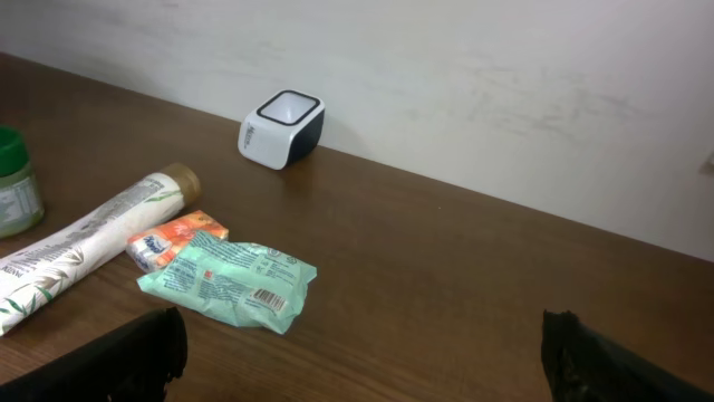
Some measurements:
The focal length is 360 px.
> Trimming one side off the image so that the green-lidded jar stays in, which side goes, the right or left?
right
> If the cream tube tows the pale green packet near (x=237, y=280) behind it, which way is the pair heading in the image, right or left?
left
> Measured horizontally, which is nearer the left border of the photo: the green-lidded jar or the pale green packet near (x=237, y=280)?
the green-lidded jar
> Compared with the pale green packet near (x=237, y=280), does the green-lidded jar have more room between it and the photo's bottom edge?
yes
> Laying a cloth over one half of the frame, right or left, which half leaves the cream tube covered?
left
